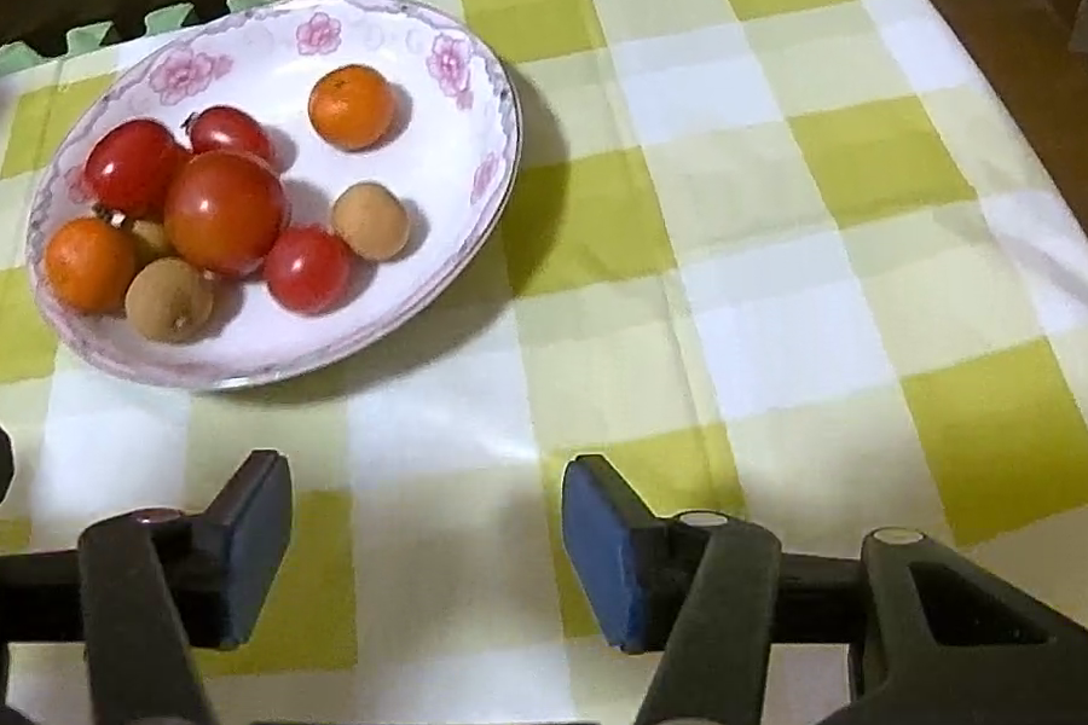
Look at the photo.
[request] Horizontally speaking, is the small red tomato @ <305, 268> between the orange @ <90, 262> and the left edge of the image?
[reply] no
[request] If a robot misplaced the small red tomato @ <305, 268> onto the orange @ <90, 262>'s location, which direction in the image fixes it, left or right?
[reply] right
